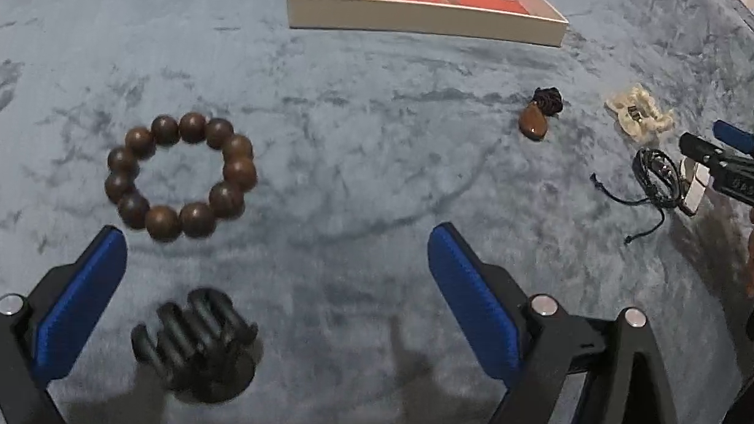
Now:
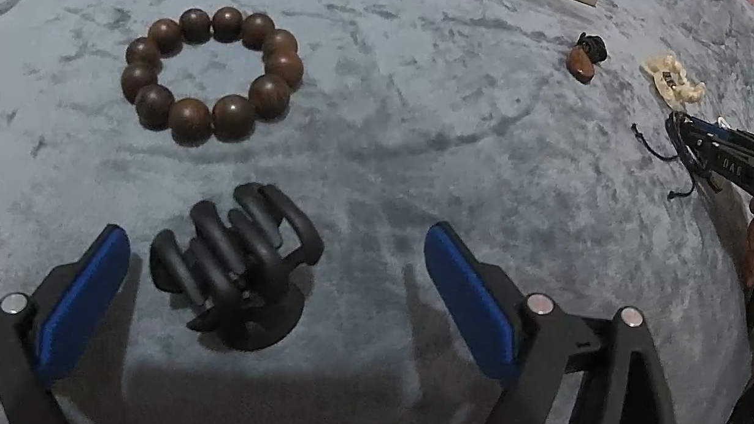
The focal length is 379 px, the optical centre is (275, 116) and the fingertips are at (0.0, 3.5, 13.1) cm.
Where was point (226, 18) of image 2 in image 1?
[191, 124]
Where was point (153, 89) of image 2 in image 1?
[131, 197]
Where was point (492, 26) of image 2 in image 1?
[442, 98]
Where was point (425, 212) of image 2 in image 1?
[361, 291]
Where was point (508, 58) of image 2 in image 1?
[455, 131]
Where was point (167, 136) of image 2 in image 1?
[145, 235]
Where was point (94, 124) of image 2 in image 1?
[85, 226]
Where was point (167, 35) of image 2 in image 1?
[141, 142]
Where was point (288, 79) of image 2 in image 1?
[242, 183]
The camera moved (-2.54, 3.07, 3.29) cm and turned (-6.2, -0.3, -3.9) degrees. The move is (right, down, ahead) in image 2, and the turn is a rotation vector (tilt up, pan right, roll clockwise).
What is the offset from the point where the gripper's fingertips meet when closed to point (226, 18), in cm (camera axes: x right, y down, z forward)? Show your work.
Match in image 1: (191, 124)
Lens distortion: small
Without the rotation = (191, 124) rotated by (6.2, 0.3, 3.9) degrees = (194, 77)
Shift in y = 77 − 18 = 59 px
Pixels from centre = 77 − 116 = -39 px
Depth = (focal length × move down − pixels from centre × move ahead) / shift = (379 × 3.07 − (-39) × 3.29) / 59 = (1163.53 − (-128.31)) / 59 = 1291.84 / 59 = 21.9 cm
Right of the camera ≈ -2.9 cm
Down from the camera ≈ -5.8 cm
Offset = (right, down, depth) − fingertips = (-2.9, -5.8, 21.9) − (0.0, 3.5, 13.1) = (-2.9, -9.3, 8.8) cm
Is that point where the fingertips would close? no
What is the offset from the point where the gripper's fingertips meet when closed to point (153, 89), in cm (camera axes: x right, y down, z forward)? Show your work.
Match in image 1: (131, 197)
Lens distortion: too large to triangulate
Depth by eye ≈ 16.8 cm
Right of the camera ≈ -5.6 cm
Down from the camera ≈ -1.2 cm
Offset = (right, down, depth) − fingertips = (-5.6, -1.2, 16.8) − (0.0, 3.5, 13.1) = (-5.6, -4.7, 3.7) cm
Is that point where the fingertips would close? no
